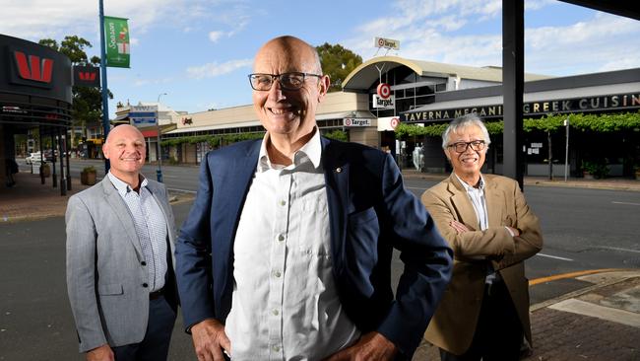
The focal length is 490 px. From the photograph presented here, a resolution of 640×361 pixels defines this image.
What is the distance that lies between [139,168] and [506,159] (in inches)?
106

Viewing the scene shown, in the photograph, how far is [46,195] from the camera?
20.2 metres

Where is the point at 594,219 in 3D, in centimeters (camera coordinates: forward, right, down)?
(1152, 645, 91)

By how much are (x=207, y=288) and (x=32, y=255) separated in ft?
26.7

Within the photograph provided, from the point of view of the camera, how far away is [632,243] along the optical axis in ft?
29.5

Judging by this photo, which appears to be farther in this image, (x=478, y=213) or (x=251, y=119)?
(x=251, y=119)

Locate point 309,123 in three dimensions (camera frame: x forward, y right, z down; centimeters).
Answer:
(186, -4, -21)

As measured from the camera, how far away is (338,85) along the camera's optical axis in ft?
203

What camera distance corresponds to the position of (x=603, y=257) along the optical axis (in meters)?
7.94

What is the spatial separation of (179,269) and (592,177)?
83.8ft

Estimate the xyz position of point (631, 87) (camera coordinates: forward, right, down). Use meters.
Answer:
(21.45, 13.64, -4.07)

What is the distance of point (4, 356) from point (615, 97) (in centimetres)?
2337

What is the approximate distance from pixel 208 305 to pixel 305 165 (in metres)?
0.67

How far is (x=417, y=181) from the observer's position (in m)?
24.1

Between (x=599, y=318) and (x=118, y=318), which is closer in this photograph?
(x=118, y=318)

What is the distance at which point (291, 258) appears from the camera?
1716mm

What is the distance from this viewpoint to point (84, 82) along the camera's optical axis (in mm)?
21406

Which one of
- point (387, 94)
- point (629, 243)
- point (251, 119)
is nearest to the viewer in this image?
point (629, 243)

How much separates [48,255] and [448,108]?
23.6m

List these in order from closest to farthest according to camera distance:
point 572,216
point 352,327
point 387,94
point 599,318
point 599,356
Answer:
point 352,327 → point 599,356 → point 599,318 → point 572,216 → point 387,94

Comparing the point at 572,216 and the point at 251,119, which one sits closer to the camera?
the point at 572,216

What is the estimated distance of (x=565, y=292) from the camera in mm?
6031

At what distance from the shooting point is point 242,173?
1854mm
